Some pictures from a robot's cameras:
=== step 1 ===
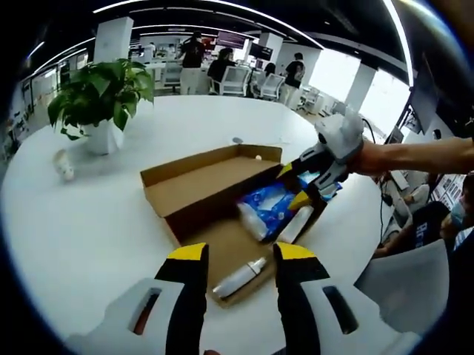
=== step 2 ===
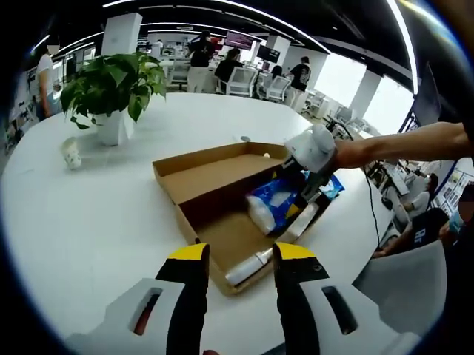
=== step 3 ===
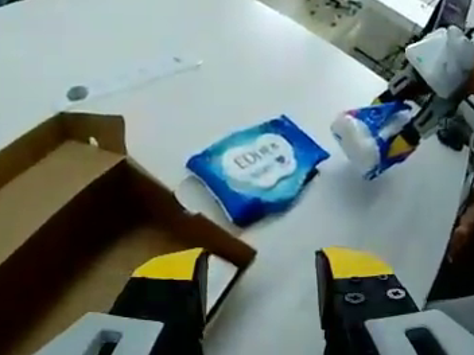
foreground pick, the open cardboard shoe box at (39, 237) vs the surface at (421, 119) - The open cardboard shoe box at (39, 237)
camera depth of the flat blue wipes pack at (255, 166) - 36.6 cm
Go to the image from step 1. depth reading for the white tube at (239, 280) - 21.6 cm
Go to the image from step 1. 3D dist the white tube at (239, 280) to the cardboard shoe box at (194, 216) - 13.6 cm
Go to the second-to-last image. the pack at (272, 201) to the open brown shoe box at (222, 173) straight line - 12.3 cm
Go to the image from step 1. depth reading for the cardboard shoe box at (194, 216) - 26.1 cm
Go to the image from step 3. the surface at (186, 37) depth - 59.3 cm
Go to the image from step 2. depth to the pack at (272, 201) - 32.0 cm
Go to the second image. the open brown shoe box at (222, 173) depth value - 34.0 cm
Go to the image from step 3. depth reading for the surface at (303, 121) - 49.3 cm
